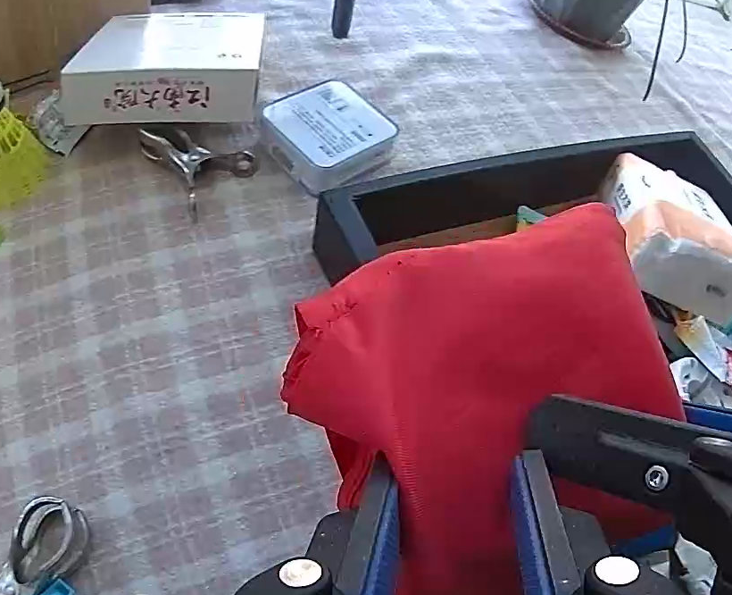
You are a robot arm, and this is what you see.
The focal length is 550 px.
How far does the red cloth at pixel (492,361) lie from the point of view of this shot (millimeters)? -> Approx. 122 millimeters
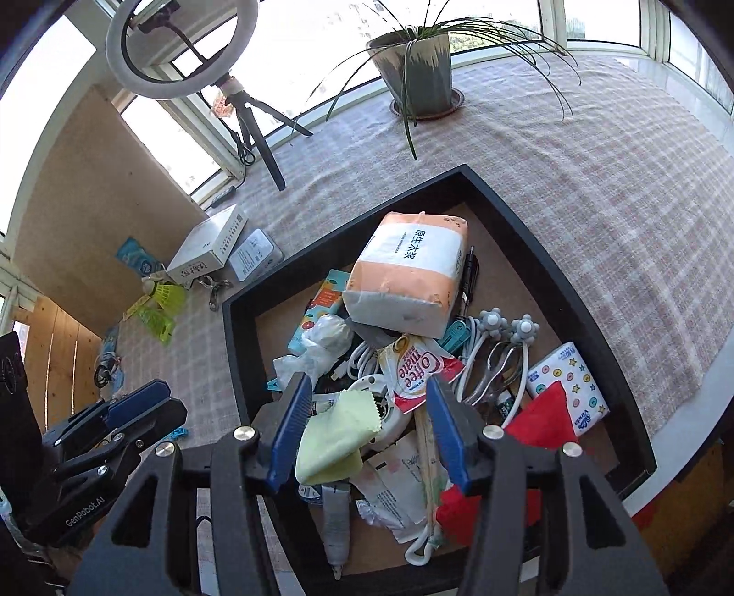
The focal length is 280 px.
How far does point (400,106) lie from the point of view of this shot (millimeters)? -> Approx. 383 millimeters
